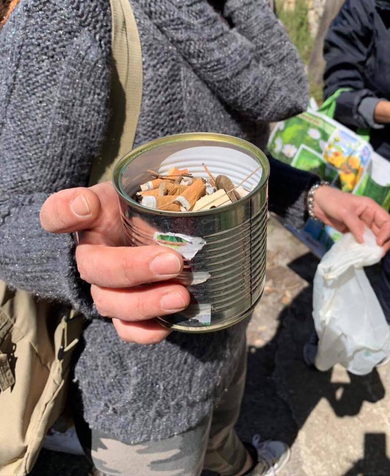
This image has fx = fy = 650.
<question>Can you estimate how wide the cigarette butt at pixel (161, 203) actually is, in centimeters? Answer in JSON.</question>
<answer>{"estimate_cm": 0.9}</answer>
<question>Can you estimate how wide the metal tin can at pixel (204, 232) actually is, in centimeters? Answer in JSON.</question>
<answer>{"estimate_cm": 10.0}</answer>
<question>Next: overall length of the cigarette butt at pixel (161, 203). I need it in centimeters. Answer in JSON.</question>
<answer>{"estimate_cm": 2.6}</answer>
<question>For the silver bracelet and the cigarette butt at pixel (161, 203), whose distance to the camera is larger? Answer in JSON.</question>
<answer>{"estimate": "silver bracelet"}</answer>
<question>How far does the cigarette butt at pixel (161, 203) sit from the metal tin can at pixel (204, 232), in centimeters? Answer in JSON.</question>
<answer>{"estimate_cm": 4.1}</answer>
